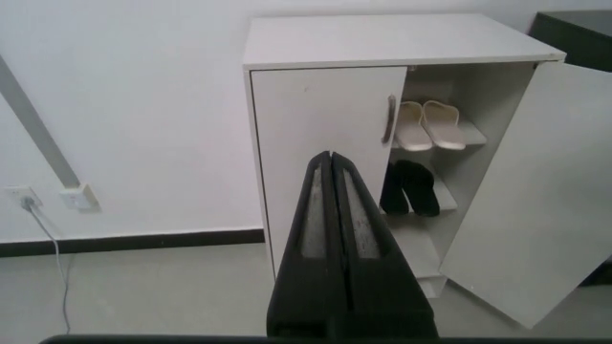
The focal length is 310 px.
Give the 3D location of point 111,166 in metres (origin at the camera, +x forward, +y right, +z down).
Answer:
(0.901, -0.555, -0.024)

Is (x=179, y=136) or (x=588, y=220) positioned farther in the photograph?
(x=179, y=136)

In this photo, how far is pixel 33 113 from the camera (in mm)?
777

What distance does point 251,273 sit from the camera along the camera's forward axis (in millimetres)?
1066

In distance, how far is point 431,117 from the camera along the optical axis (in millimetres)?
718

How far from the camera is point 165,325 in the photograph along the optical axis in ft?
3.114

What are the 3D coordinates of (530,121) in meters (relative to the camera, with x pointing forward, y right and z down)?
(0.573, 0.412, -0.098)

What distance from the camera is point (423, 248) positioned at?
981mm

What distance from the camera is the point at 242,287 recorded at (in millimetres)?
1035

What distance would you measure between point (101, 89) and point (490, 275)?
3.497 ft

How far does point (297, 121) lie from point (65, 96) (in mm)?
623

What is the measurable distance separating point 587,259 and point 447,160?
1.212ft

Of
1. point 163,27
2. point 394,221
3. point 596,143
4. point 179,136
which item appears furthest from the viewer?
point 394,221

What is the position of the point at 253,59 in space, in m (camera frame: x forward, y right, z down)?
(0.464, -0.075, -0.170)

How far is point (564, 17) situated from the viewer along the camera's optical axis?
0.673 metres

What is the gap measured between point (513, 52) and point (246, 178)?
72.5cm

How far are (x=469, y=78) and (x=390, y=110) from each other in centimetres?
35.2

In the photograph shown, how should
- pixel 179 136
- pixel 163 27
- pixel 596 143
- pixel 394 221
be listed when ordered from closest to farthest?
pixel 596 143 → pixel 163 27 → pixel 179 136 → pixel 394 221

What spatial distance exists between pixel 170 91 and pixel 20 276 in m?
0.884

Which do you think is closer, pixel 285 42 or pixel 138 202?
pixel 285 42

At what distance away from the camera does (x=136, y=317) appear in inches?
38.07

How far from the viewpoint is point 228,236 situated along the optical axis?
1.121 meters
